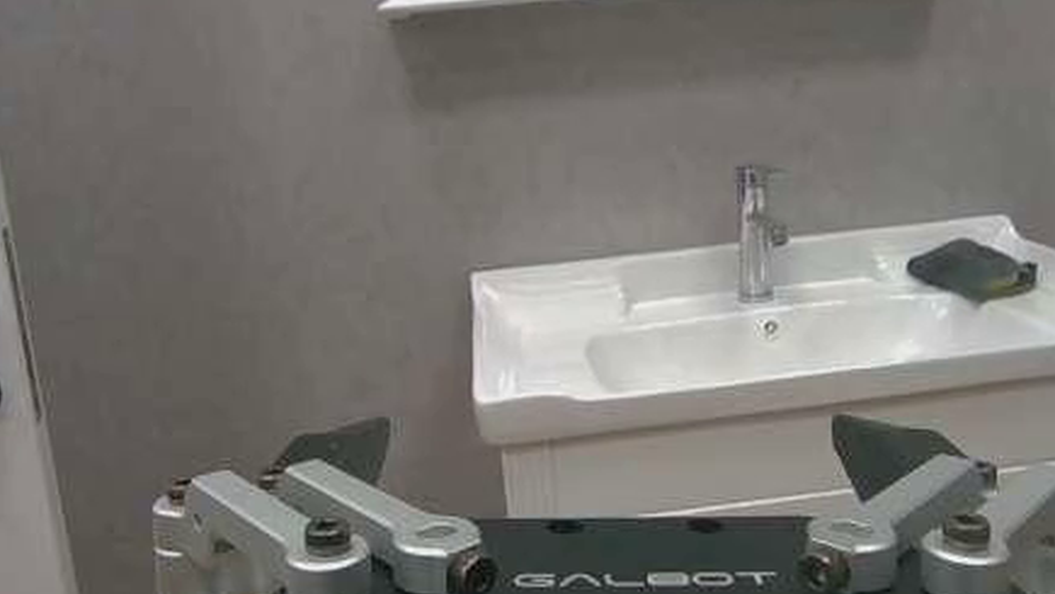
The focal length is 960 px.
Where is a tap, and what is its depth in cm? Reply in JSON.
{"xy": [762, 233], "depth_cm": 125.0}
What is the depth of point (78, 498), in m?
1.27
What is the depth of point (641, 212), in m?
1.31
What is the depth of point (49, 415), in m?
1.22
